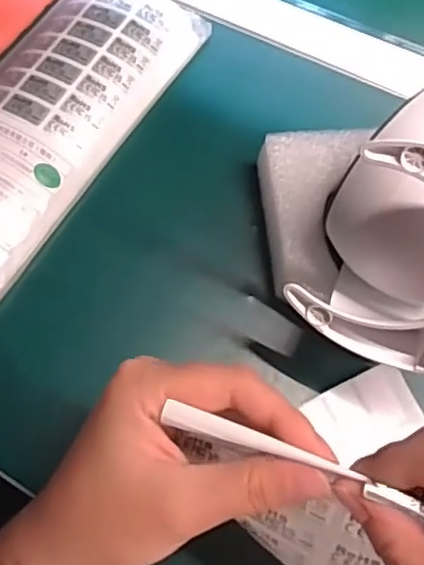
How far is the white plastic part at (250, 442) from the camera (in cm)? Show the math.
Edge pixels: (160, 412), (368, 482)
Actual size ≈ 7.7 cm
Apparent size = sqrt((368 - 160)^2 + (482 - 412)^2) = 219 px
Focal length ≈ 610 px
Depth = focal length * actual size / apparent size = 610 * 7.7 / 219 = 21.4 cm
